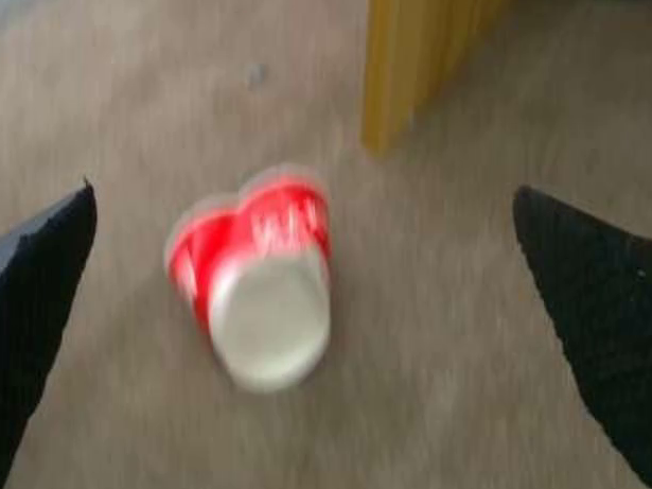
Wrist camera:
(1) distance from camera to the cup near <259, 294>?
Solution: 14.4in.
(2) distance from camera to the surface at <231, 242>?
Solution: 15.1in.
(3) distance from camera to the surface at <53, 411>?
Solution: 15.0in.
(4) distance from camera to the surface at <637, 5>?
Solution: 27.9in.
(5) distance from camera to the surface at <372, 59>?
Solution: 19.4in.
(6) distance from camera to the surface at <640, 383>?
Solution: 3.7in.
